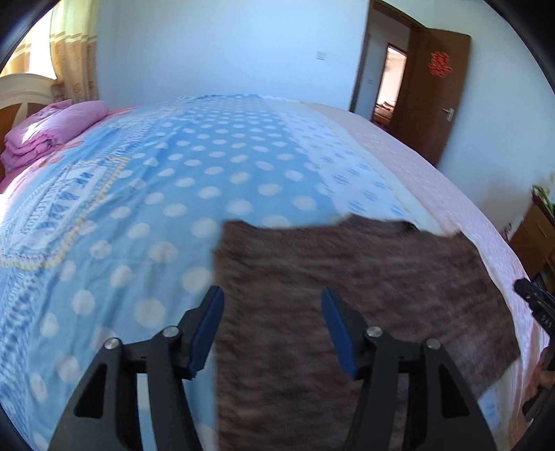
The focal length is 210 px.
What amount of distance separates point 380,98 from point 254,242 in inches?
179.80

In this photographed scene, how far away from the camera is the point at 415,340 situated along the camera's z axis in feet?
0.49

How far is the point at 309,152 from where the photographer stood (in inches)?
16.86

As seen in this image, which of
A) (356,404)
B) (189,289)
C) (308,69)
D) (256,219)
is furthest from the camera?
(308,69)

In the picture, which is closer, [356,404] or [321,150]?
[356,404]

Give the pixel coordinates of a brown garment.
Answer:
(347, 295)

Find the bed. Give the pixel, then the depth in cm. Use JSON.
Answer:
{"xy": [243, 167], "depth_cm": 35.4}

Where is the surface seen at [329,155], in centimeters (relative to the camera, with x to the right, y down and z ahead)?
(12.8, -17.7, 43.2)

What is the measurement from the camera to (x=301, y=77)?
164.9 cm

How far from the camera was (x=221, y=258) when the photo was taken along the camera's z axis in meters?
0.20

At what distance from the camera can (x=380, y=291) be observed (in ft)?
0.62

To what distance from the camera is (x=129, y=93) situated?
54.83 inches

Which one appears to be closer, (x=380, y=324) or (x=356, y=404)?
(x=356, y=404)

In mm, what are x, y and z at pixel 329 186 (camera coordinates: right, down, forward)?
(94, -81, 331)

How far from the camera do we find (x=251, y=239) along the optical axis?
22.3cm

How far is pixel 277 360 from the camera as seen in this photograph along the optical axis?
14.0 centimetres

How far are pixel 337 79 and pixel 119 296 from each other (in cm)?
242.0

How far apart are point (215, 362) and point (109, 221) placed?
0.23 meters

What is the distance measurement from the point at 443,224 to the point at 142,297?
1.596ft
